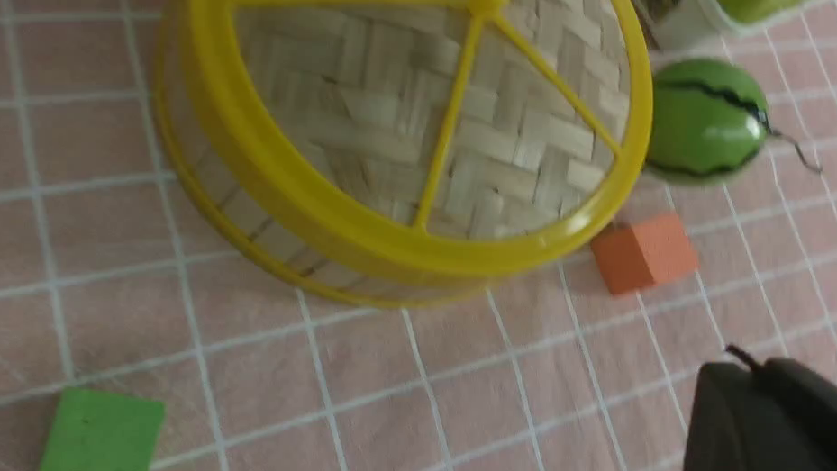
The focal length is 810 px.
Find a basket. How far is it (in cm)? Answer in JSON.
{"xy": [211, 190], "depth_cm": 33.3}
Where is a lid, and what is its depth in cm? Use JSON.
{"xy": [427, 82], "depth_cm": 31.8}
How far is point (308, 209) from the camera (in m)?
0.293
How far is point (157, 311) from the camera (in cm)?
33.0
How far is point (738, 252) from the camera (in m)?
0.513
